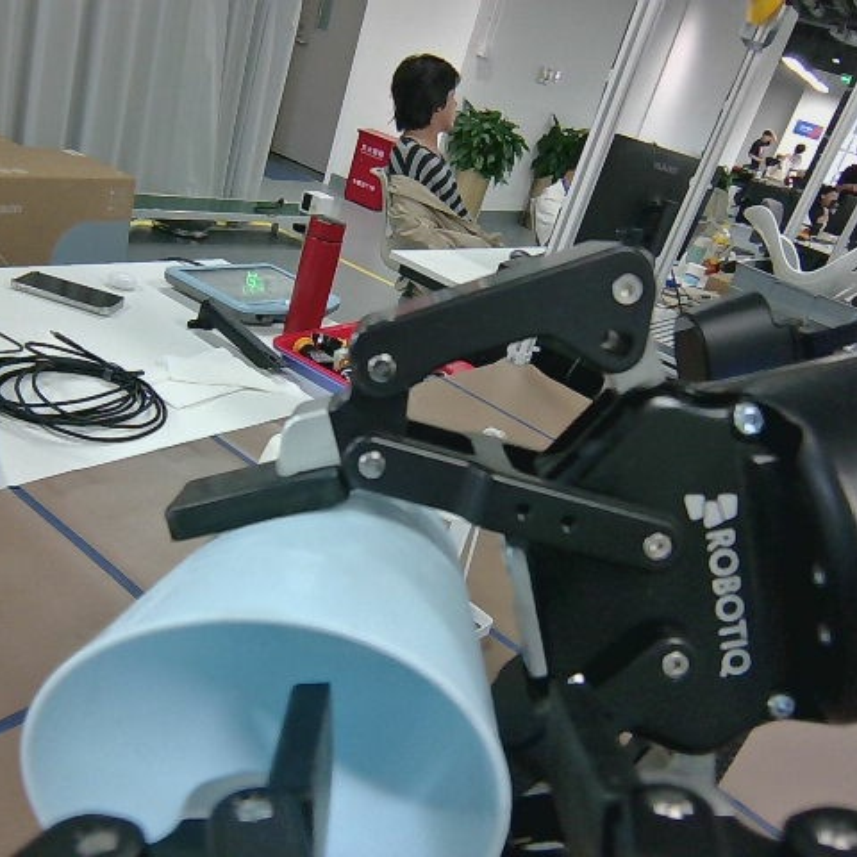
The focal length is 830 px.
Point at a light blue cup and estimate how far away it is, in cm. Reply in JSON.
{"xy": [158, 722], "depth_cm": 17.0}
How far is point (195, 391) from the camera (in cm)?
118.3
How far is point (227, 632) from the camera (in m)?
0.179
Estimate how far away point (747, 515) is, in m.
0.163
